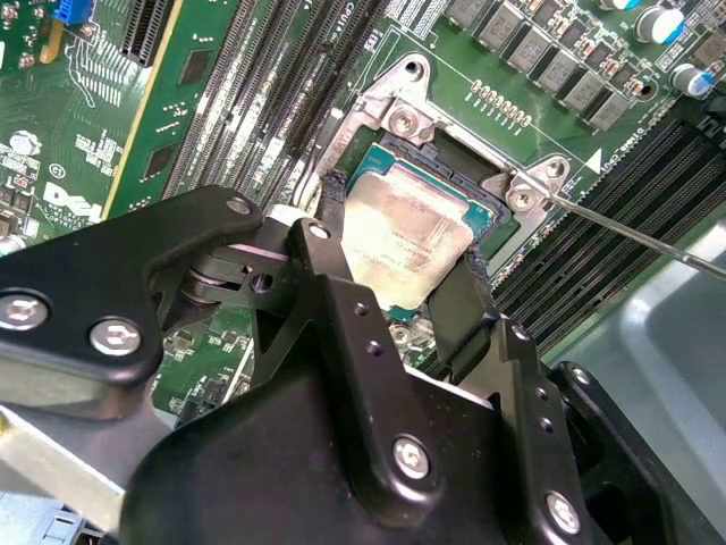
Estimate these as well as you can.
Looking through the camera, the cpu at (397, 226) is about 5.6 in away.
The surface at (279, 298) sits 4.3 in from the camera.
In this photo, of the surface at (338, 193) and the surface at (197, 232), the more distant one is the surface at (338, 193).
